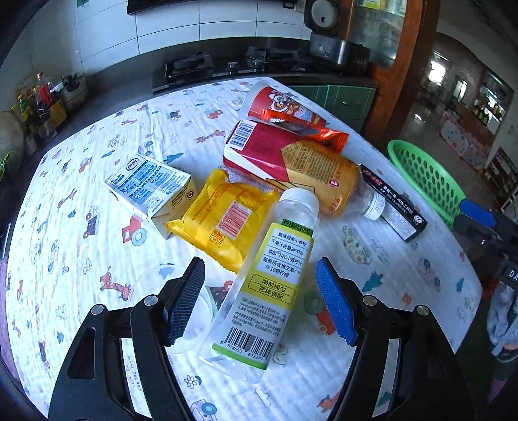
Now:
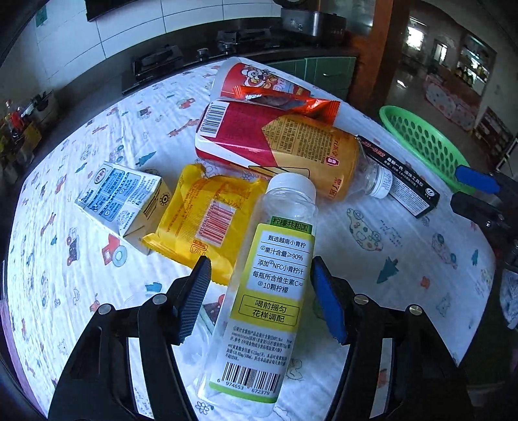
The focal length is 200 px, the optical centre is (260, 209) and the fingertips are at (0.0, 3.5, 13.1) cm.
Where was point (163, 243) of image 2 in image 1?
[185, 230]
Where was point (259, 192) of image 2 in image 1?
[272, 201]
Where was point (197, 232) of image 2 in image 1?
[217, 224]
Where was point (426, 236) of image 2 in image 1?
[413, 259]
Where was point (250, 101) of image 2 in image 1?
[274, 124]
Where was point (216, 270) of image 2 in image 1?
[228, 259]
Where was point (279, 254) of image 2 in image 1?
[285, 247]
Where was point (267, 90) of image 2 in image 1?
[289, 116]
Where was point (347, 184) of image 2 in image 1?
[344, 204]
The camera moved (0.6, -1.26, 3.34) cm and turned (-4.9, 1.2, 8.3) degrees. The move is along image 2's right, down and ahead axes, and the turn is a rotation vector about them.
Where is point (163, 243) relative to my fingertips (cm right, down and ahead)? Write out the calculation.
Match in image 1: (185, 230)
Lens distortion: too large to triangulate
Estimated depth ≈ 14.0 cm
Right of the camera ≈ -7.6 cm
Down from the camera ≈ 2.7 cm
From the fingertips = (right, down, depth) - fingertips = (-7.6, 2.7, 14.0) - (0.0, 3.5, 13.1) = (-7.6, -0.8, 0.9) cm
Between the fingers? no
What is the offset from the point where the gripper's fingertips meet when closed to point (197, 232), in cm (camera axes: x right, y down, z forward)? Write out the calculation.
Match in image 1: (217, 224)
Lens distortion: small
Corrected for the turn = (217, 224) rotated by (4.9, -1.2, -8.3) degrees = (214, 213)
Disparity in y = 213 - 232 = -19 px
Pixels from centre = 213 - 209 = 4 px
Depth = (focal length * move down - pixels from centre * move ahead) / disparity = (200 * (-1.26) - 4 * 3.34) / (-19) = (-252 - 13.36) / (-19) = -265.36 / (-19) = 14.0 cm
Right of the camera ≈ -4.6 cm
Down from the camera ≈ 1.7 cm
From the fingertips = (right, down, depth) - fingertips = (-4.6, 1.7, 14.0) - (0.0, 3.5, 13.1) = (-4.6, -1.8, 0.9) cm
Between the fingers? maybe
